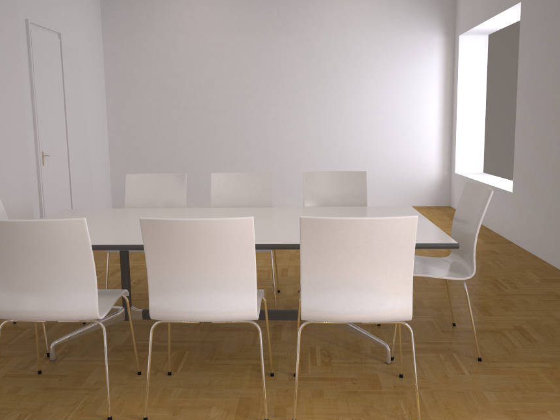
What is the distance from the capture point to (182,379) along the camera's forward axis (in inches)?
117

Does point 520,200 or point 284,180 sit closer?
point 520,200

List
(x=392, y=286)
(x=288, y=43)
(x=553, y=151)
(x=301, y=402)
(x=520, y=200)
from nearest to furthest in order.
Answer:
1. (x=392, y=286)
2. (x=301, y=402)
3. (x=553, y=151)
4. (x=520, y=200)
5. (x=288, y=43)

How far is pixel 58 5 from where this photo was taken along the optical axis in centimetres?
701

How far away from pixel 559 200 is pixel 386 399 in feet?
10.2

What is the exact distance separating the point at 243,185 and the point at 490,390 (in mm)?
2286

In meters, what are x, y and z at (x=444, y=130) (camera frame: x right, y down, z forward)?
(2.43, -1.18, 8.56)

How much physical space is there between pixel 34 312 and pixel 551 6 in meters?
4.91

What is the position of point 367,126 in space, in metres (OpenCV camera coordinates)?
(1.30, -1.25, 8.59)

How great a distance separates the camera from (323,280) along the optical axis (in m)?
2.43

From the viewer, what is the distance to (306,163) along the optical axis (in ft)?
28.6

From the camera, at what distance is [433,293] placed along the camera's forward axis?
4.40 m

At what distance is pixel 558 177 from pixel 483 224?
2.16m

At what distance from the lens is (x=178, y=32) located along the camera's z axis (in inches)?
334

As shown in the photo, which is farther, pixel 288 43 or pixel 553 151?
pixel 288 43

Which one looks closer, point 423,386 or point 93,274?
point 93,274

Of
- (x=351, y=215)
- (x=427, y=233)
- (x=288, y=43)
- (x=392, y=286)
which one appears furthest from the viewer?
(x=288, y=43)

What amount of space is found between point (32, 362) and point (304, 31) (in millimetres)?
6508

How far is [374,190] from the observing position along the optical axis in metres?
8.74

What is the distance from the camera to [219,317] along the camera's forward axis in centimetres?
247

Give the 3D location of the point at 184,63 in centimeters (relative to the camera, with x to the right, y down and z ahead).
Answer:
(-142, -218, 856)

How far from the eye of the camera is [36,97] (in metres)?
6.34

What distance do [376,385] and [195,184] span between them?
6.33 meters
